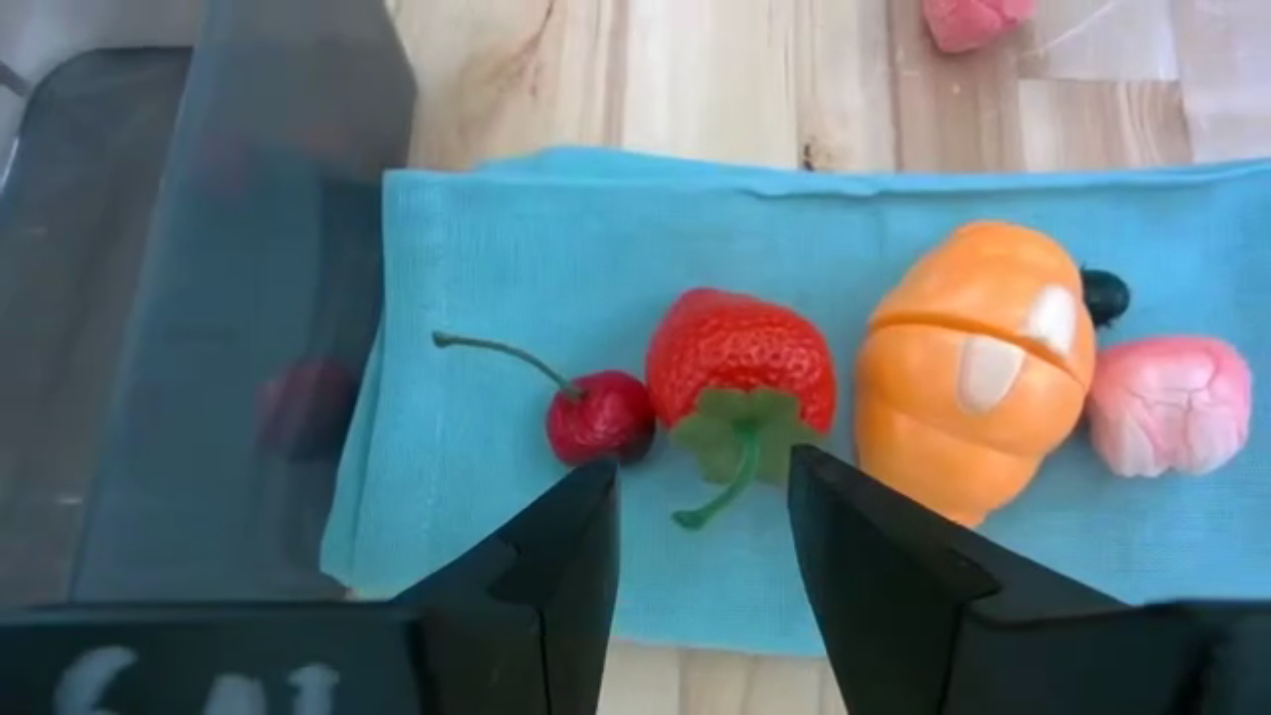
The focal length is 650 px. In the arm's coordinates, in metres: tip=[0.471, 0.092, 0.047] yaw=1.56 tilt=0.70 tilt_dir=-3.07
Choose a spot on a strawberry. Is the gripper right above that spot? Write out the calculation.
Strawberry: pixel (739, 362)
Going straight down, the gripper lands at: (699, 502)
Gap right in the image ≈ 0.008 m
Gap up in the image ≈ 0.021 m
Image right, in the arm's axes = (cos(yaw), sin(yaw)) = (cos(1.56), sin(1.56)) = (0.011, 1.000)
Image up, in the arm's axes = (-sin(yaw), cos(yaw)) = (-1.000, 0.011)
Move = gap right × image right + gap up × image up = 0.008 × (0.011, 1.000) + 0.021 × (-1.000, 0.011) = (-0.021, 0.008) m
Goal = tip + move = (0.471, 0.092) + (-0.021, 0.008) = (0.450, 0.100) m
Length of the move = √((-0.021)² + 0.008²) = 0.022 m
Lined up (within 0.02 m)? 0.022 ≥ 0.02, so no
